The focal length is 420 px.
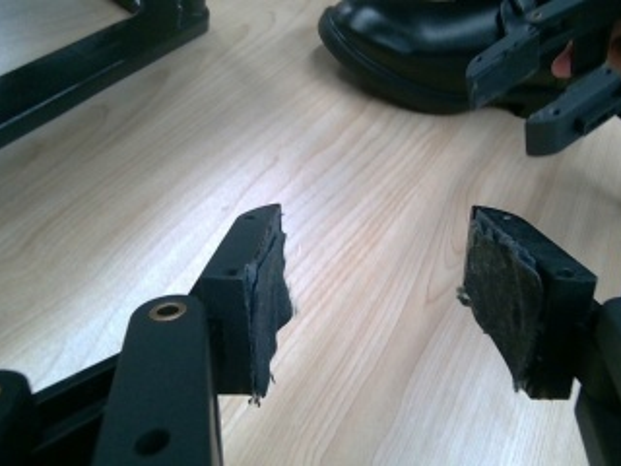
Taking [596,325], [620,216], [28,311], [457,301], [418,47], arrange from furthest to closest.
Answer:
[620,216], [418,47], [457,301], [28,311], [596,325]

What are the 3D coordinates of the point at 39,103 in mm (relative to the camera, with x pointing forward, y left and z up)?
(230, 144, 69)

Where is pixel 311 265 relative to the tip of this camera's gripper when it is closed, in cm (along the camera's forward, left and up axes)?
(12.7, 1.6, -1.2)

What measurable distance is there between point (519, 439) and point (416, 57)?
25.7 cm

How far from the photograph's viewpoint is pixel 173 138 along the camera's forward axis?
255 millimetres

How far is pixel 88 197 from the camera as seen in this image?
0.727 ft

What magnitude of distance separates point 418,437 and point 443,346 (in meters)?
0.053

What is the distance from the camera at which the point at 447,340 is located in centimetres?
24.0

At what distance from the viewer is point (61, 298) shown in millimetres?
194

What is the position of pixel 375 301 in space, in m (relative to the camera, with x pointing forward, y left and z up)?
(0.239, -0.037, -0.039)

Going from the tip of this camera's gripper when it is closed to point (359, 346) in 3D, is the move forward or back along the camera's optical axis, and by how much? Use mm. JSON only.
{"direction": "forward", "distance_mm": 111}

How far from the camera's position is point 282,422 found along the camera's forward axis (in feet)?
0.636

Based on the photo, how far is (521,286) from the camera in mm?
81

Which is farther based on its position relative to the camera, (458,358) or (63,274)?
(458,358)

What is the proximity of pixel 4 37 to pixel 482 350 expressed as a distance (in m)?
0.337

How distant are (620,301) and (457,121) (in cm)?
30.5

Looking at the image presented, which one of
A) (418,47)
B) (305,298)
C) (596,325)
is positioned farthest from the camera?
(418,47)

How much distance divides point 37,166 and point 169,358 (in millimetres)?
207

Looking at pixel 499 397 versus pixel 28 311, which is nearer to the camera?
pixel 28 311

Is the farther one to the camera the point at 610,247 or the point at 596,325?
the point at 610,247

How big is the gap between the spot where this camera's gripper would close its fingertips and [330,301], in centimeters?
12.3

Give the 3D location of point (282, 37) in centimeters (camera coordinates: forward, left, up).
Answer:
(33.3, 2.2, 15.5)

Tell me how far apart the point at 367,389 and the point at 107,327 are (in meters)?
0.127

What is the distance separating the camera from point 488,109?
1.210 feet

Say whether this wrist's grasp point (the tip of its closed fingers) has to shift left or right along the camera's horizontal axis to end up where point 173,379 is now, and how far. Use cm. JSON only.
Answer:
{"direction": "left", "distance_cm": 3.5}

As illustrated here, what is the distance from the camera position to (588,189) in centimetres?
35.5

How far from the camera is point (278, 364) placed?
0.206 m
